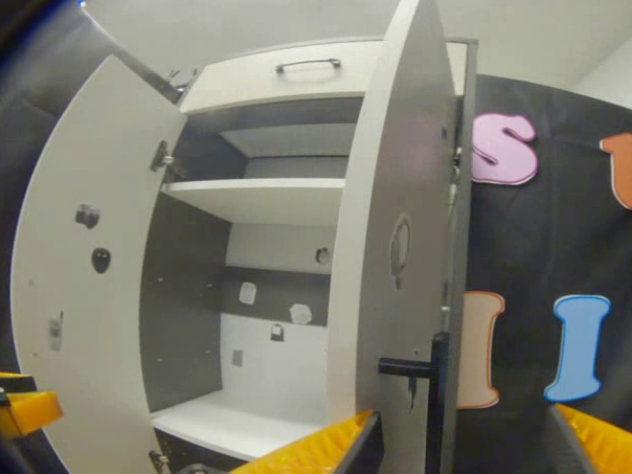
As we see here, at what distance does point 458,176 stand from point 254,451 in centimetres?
57.4

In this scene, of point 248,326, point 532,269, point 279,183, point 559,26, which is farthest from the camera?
point 559,26

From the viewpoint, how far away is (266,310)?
78.5cm

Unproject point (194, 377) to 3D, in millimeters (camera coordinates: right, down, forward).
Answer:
(-300, 321, 665)

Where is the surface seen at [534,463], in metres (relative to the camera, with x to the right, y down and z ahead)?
(0.529, 0.722, 0.586)

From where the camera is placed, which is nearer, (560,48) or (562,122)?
(562,122)

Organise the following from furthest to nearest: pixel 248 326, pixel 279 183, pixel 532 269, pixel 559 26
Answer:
pixel 559 26
pixel 248 326
pixel 532 269
pixel 279 183

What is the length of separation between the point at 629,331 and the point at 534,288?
30.7 centimetres

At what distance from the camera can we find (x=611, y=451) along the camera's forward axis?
0.187 ft

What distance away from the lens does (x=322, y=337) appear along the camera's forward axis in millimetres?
733

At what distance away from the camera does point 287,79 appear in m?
0.546

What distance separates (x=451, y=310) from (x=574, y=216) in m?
0.539

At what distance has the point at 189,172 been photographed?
2.134ft

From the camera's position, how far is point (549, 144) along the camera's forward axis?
67.1cm

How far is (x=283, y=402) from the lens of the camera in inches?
28.83

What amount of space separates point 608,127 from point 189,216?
41.28 inches

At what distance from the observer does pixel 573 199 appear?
622mm

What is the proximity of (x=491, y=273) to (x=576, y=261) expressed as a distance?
0.215m

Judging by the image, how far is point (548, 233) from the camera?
2.105 feet

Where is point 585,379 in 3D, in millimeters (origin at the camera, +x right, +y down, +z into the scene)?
(645, 412, 568)

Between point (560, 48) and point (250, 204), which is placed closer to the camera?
point (250, 204)

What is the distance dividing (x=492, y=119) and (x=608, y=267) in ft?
1.733

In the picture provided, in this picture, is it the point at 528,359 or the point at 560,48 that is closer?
the point at 528,359
